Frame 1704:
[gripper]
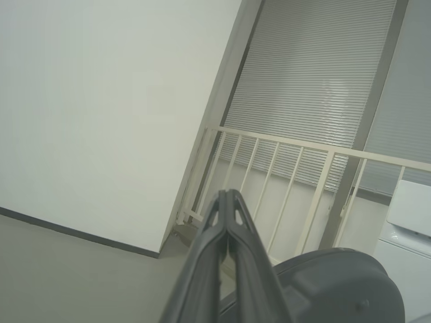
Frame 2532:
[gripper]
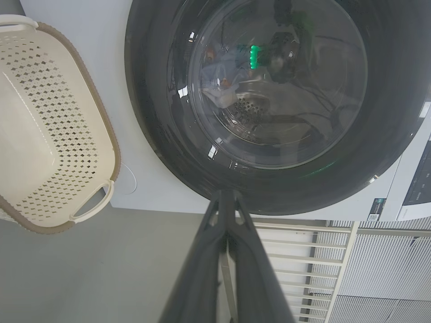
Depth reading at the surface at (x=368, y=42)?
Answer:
Depth: 0.9 feet.
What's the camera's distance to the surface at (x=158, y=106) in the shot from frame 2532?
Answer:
The surface at (x=158, y=106) in the shot from frame 2532 sits about 1.2 feet away.
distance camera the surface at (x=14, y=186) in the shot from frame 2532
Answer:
1.3 feet.
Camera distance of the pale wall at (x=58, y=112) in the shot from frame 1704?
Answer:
The pale wall at (x=58, y=112) in the shot from frame 1704 sits about 4.1 feet away.
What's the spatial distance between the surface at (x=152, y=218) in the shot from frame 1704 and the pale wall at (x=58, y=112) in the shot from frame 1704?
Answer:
Straight line: 2.6 feet.
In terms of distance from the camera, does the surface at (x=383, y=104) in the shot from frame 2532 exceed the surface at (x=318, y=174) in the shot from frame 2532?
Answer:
No
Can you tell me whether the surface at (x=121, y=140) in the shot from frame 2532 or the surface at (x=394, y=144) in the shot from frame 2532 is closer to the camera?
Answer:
The surface at (x=394, y=144) in the shot from frame 2532.
